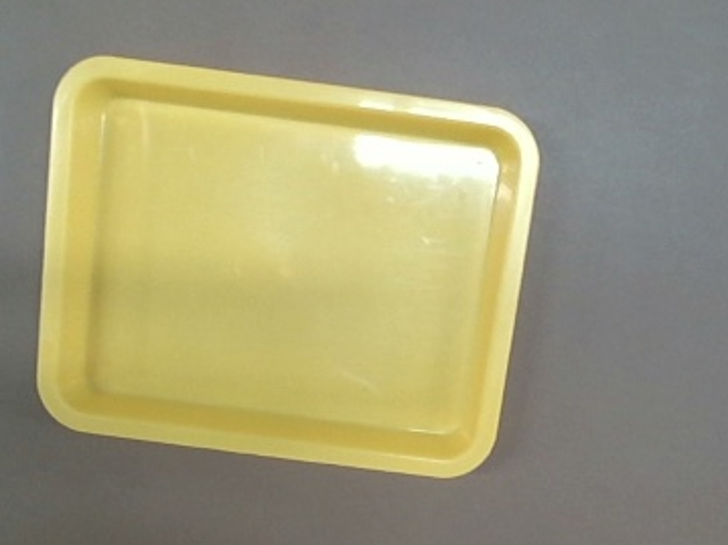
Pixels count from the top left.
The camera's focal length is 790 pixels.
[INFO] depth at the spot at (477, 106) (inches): 21
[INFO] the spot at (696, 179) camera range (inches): 22
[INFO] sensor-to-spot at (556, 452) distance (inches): 23
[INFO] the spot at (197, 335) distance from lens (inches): 23
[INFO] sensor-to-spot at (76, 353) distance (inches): 23
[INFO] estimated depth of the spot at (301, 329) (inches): 23
